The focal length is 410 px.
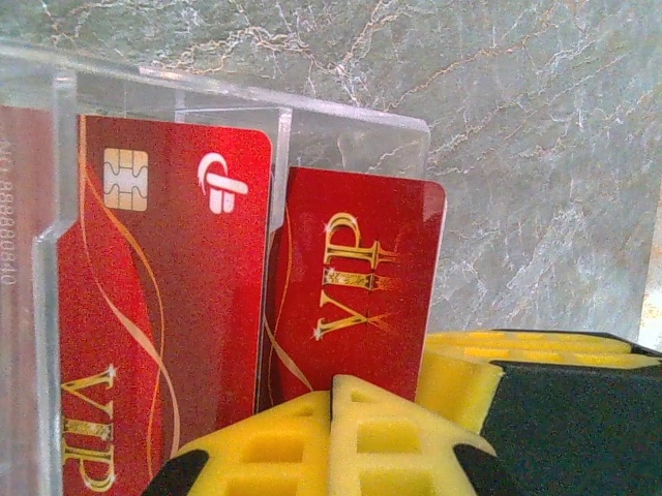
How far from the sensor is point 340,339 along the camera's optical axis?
90 mm

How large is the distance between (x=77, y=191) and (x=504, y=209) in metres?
0.21

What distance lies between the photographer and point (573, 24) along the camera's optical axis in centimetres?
22.9

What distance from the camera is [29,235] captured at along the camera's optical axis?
95 mm

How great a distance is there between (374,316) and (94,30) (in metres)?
0.10

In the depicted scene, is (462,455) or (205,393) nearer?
(462,455)

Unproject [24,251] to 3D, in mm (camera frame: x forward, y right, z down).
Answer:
(96, -72, 1)

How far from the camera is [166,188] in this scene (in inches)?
3.03

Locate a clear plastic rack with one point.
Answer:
[352, 119]

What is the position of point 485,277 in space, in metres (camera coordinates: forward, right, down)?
(0.226, 0.089, 0.016)

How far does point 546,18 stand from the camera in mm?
213

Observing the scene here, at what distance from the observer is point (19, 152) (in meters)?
0.09

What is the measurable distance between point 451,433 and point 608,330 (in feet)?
1.25

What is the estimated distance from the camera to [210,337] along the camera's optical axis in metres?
0.08

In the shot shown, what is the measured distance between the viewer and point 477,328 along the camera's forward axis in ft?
0.76

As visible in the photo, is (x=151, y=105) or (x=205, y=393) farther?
(x=151, y=105)

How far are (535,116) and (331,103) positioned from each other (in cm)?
14.1

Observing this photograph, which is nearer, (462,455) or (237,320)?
(462,455)
